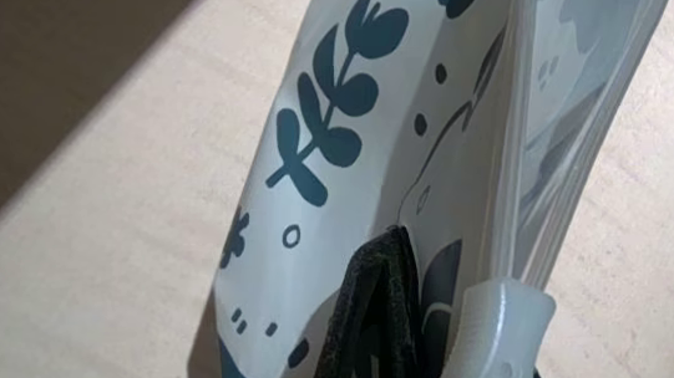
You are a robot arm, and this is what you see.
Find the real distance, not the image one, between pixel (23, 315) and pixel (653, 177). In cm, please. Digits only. 20.2
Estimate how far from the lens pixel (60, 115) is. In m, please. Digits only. 0.237
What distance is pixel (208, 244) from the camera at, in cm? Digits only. 23.1
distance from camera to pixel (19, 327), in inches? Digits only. 8.3
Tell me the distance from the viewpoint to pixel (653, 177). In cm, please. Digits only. 27.3
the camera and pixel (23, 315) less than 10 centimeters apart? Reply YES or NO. NO.
